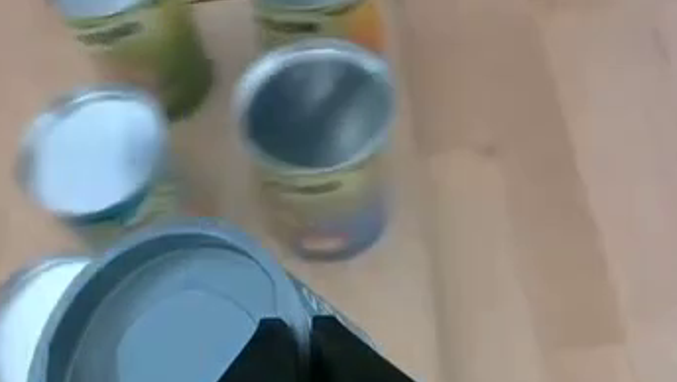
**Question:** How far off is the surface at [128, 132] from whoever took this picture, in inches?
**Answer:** The surface at [128, 132] sits 11.0 in from the camera.

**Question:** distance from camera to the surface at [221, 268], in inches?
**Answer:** The range from the camera to the surface at [221, 268] is 5.3 in.

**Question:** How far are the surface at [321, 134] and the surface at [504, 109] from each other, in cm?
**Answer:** A straight line from the surface at [321, 134] to the surface at [504, 109] would be 20.1 cm long.

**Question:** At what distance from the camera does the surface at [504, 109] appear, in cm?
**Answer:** Measured from the camera, the surface at [504, 109] is 44.7 cm away.

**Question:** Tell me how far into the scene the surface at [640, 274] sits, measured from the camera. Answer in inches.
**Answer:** The depth of the surface at [640, 274] is 15.7 in.

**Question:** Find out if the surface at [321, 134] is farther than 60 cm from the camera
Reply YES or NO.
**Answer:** NO

